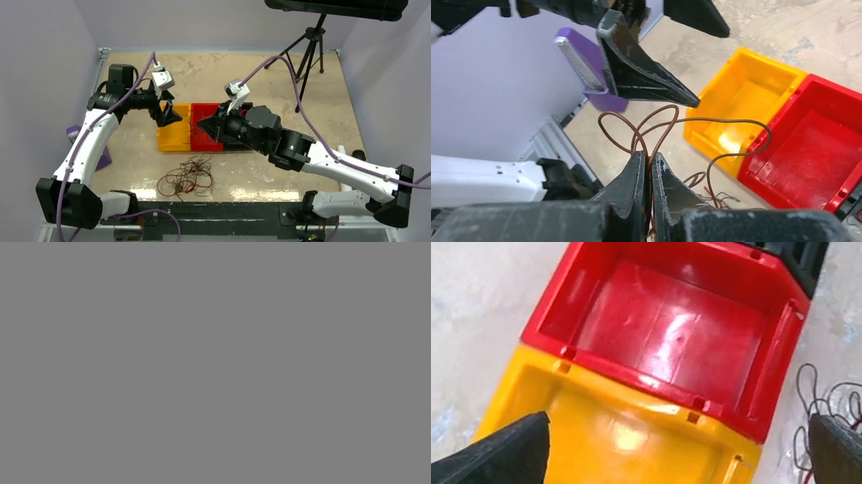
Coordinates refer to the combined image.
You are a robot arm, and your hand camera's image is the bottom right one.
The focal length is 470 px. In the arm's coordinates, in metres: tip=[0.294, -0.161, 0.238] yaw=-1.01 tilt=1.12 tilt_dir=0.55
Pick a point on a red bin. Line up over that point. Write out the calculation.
Red bin: pixel (672, 314)
Spot straight below the gripper: (681, 459)
Gap right in the image ~ -0.009 m
Gap up in the image ~ 0.119 m
Image right, in the arm's axes = (cos(yaw), sin(yaw)) = (cos(-1.01), sin(-1.01)) = (0.532, -0.847)
Image up, in the arm's axes = (-sin(yaw), cos(yaw)) = (0.847, 0.532)
Move = gap right * image right + gap up * image up = -0.009 * (0.532, -0.847) + 0.119 * (0.847, 0.532) = (0.096, 0.071) m
New position = tip + move = (0.294, -0.161) + (0.096, 0.071) = (0.390, -0.090) m
Distance to move = sqrt(0.096**2 + 0.071**2) = 0.119 m
Lined up already (within 0.02 m)? 0.119 >= 0.02, so no
